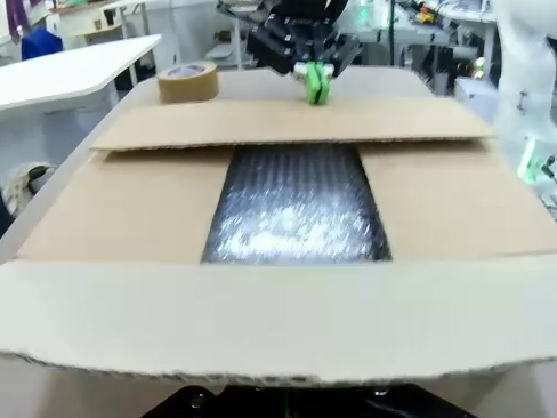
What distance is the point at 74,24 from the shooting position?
14.006 ft

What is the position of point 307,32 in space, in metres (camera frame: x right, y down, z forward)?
(0.038, -0.215, 0.476)

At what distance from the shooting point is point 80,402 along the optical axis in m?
0.234

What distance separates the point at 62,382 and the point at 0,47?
228.18 inches

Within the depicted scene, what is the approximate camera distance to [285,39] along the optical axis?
1.510 ft

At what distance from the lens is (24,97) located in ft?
2.712

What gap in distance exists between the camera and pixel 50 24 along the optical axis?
13.779ft

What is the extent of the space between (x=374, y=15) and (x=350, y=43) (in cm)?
239.4

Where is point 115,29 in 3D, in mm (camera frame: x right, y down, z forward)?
(-1815, -2070, 4174)

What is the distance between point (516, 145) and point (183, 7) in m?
4.102

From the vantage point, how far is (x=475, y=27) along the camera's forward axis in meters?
2.264

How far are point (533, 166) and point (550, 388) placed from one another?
0.706 m

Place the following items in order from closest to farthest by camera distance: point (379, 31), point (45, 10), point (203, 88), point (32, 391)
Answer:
point (32, 391), point (203, 88), point (379, 31), point (45, 10)

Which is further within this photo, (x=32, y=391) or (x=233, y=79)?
(x=233, y=79)

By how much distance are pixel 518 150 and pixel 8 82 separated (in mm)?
1329

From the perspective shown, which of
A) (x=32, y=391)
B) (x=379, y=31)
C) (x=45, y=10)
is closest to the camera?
(x=32, y=391)

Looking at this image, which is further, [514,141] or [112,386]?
[514,141]

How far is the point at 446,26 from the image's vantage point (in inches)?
94.35

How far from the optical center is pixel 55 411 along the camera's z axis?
0.736 ft

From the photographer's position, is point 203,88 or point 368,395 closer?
point 368,395

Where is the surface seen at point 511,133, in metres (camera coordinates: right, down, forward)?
(0.521, -0.169, 0.814)

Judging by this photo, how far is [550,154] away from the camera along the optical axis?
814 millimetres

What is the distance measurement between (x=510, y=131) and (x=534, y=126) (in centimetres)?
6.3
